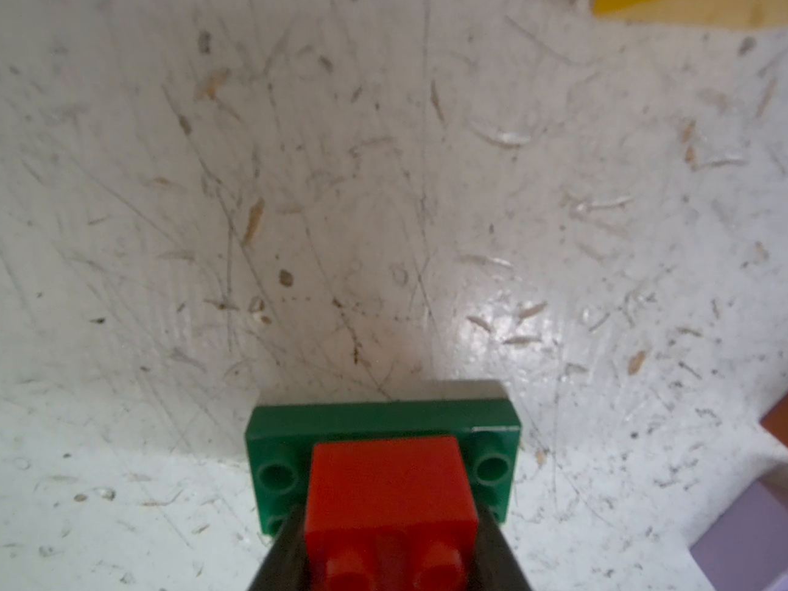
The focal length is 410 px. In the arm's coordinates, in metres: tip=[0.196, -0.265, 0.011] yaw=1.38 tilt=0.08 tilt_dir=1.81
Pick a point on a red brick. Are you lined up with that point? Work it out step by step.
Red brick: pixel (386, 487)
Going straight down, the gripper lands at: (390, 526)
Error right in the picture ≈ -0.001 m
Error up in the picture ≈ 0.022 m
Picture right, in the arm's axes = (cos(yaw), sin(yaw)) = (cos(1.38), sin(1.38)) = (0.190, 0.982)
Picture up, in the arm's axes = (-sin(yaw), cos(yaw)) = (-0.982, 0.190)
Move = error right × picture right + error up × picture up = -0.001 × (0.190, 0.982) + 0.022 × (-0.982, 0.190) = (-0.022, 0.003) m
Target = tip + move = (0.196, -0.265) + (-0.022, 0.003) = (0.174, -0.262) m
Distance to move = √((-0.022)² + 0.003²) = 0.022 m
Lined up (within 0.02 m)? 0.022 ≥ 0.02, so no
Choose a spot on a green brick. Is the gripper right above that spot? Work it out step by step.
Green brick: pixel (377, 420)
Going straight down, the gripper lands at: (390, 526)
Error right in the picture ≈ -0.002 m
Error up in the picture ≈ 0.022 m
Picture right, in the arm's axes = (cos(yaw), sin(yaw)) = (cos(1.38), sin(1.38)) = (0.190, 0.982)
Picture up, in the arm's axes = (-sin(yaw), cos(yaw)) = (-0.982, 0.190)
Move = error right × picture right + error up × picture up = -0.002 × (0.190, 0.982) + 0.022 × (-0.982, 0.190) = (-0.022, 0.002) m
Target = tip + move = (0.196, -0.265) + (-0.022, 0.002) = (0.174, -0.263) m
Distance to move = √((-0.022)² + 0.002²) = 0.022 m
Lined up (within 0.02 m)? 0.022 ≥ 0.02, so no
